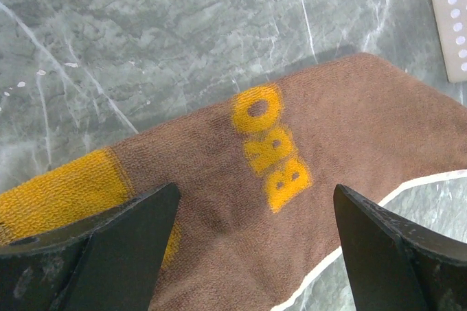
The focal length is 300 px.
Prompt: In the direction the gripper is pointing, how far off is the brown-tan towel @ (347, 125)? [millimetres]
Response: Roughly 81 mm ahead of the tips.

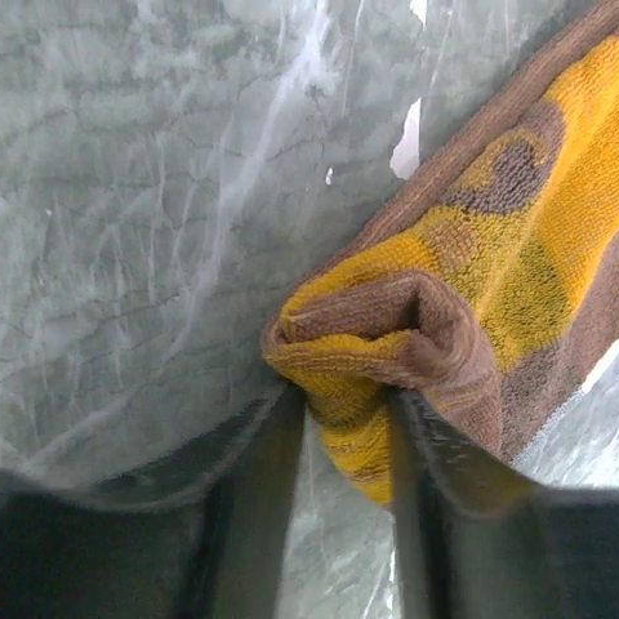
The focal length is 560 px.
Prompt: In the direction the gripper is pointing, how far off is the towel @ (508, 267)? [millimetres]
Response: Roughly 35 mm ahead of the tips.

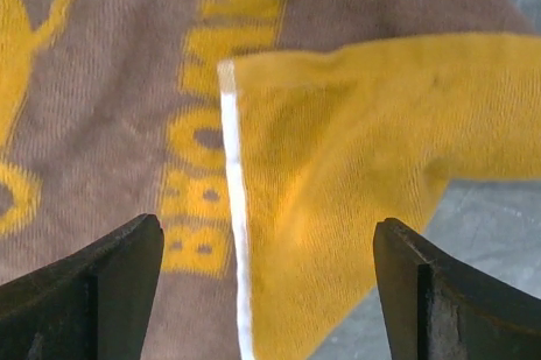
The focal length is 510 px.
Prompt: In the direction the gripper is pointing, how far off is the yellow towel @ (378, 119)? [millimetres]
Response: Roughly 59 mm ahead of the tips.

